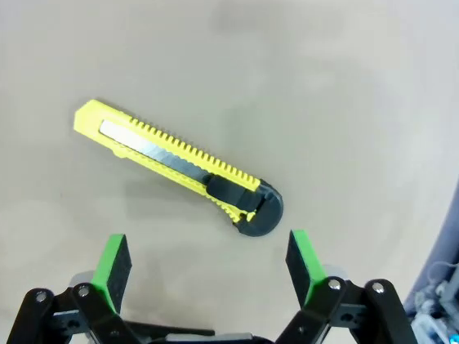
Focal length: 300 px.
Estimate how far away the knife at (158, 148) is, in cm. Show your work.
Physical size ≈ 14.4 cm
Edges: (85, 103), (278, 222)
Size in pixels = √((278 − 85)² + (222 − 103)²) = 227 px
Depth = focal length × physical size ÷ size in pixels = 300 × 14.4 ÷ 227 = 19.0 cm
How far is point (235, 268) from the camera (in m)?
0.21
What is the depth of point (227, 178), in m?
0.18
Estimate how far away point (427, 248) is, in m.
0.22
